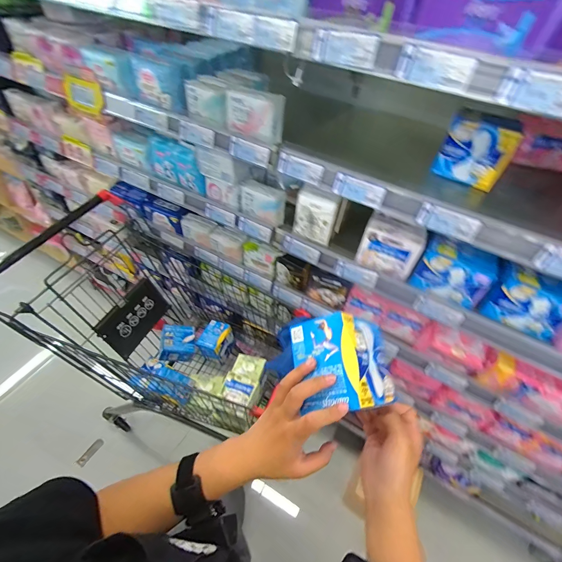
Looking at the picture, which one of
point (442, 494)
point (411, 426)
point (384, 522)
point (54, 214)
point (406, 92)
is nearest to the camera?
point (384, 522)

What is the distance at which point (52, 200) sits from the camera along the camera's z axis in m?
1.50

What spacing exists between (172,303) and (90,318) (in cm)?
34.2

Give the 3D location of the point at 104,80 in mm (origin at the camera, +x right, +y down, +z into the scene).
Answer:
(-451, -513, 784)

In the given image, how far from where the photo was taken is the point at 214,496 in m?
0.35

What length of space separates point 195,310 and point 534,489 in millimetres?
1288

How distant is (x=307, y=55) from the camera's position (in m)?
0.47

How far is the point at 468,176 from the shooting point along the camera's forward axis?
0.58m

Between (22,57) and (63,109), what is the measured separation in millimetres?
161

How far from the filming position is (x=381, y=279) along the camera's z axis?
69.3 centimetres

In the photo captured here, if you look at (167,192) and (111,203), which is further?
(111,203)

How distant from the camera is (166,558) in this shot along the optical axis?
22.9 cm

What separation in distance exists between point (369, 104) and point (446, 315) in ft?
2.09

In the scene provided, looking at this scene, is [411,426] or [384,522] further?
[411,426]

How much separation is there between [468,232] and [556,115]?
185 mm

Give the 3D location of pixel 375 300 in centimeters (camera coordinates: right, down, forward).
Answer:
(24.1, 5.1, 78.0)

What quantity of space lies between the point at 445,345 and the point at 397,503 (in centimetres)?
44.2

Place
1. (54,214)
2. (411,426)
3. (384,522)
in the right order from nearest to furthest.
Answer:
(384,522), (411,426), (54,214)

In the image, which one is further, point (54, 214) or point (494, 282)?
point (54, 214)

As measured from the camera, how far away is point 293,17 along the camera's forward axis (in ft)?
1.51

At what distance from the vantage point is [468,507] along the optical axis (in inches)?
52.60

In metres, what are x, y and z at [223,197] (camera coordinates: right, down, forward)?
(-0.152, -0.220, 0.810)

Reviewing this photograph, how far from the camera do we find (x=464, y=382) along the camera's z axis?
76.4 cm
